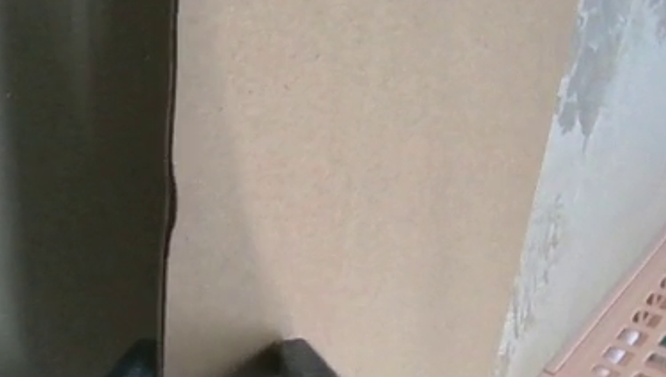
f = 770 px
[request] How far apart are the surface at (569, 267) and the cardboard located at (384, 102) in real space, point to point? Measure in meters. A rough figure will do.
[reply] 0.30 m
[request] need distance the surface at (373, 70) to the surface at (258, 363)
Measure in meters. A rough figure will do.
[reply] 0.06 m
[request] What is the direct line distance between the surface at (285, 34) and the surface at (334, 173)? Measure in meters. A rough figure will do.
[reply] 0.03 m
